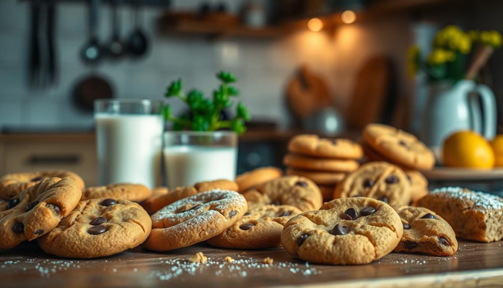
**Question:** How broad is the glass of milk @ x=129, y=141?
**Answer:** about 0.070 m

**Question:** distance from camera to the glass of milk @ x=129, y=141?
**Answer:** about 0.889 m

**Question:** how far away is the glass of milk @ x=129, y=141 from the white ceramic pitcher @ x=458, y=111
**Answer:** about 0.642 m

